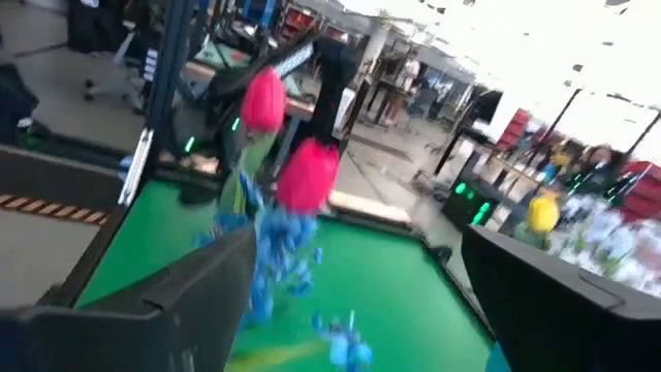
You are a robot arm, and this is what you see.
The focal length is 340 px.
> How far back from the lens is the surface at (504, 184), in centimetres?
Roughly 371.7 centimetres.
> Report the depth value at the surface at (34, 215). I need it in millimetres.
Roughly 1617 millimetres.
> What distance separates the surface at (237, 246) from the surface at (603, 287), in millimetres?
Roughly 81 millimetres.
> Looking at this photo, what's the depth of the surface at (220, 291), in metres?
Roughly 0.077 metres.
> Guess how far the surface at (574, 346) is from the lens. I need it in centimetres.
Roughly 6.7 centimetres.
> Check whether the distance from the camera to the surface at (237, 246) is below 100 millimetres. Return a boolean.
True
